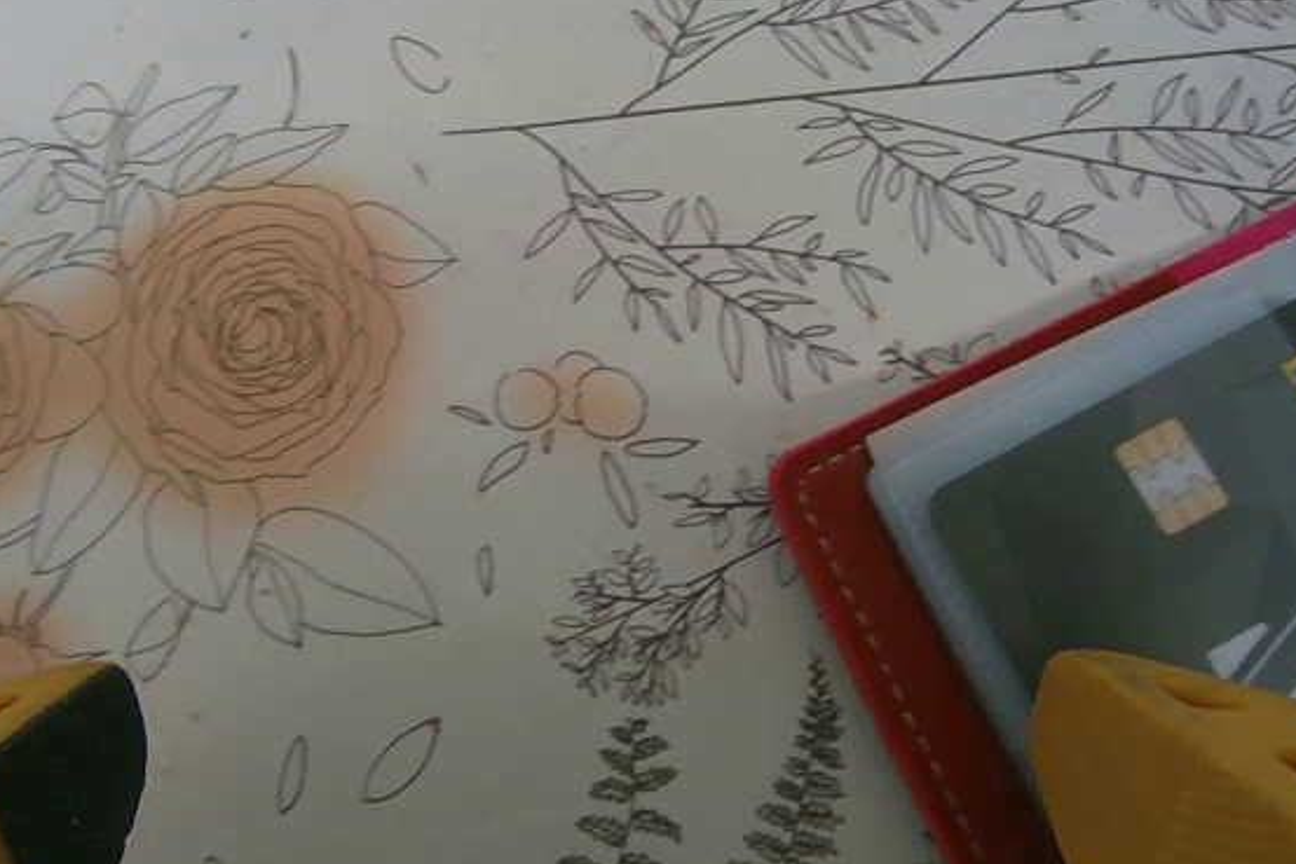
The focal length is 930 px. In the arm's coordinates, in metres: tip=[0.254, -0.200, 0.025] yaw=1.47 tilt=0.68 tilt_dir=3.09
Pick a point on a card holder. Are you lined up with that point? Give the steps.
Card holder: at (856, 595)
Where the gripper would land, going straight down: (589, 685)
Gap right in the image ≈ 0.031 m
Gap up in the image ≈ 0.010 m
Image right, in the arm's axes = (cos(yaw), sin(yaw)) = (cos(1.47), sin(1.47)) = (0.101, 0.995)
Image up, in the arm's axes = (-sin(yaw), cos(yaw)) = (-0.995, 0.101)
Move = gap right × image right + gap up × image up = 0.031 × (0.101, 0.995) + 0.010 × (-0.995, 0.101) = (-0.007, 0.032) m
Target = tip + move = (0.254, -0.200) + (-0.007, 0.032) = (0.247, -0.168) m
Length of the move = √((-0.007)² + 0.032²) = 0.033 m
Lined up (within 0.02 m)? 0.033 ≥ 0.02, so no
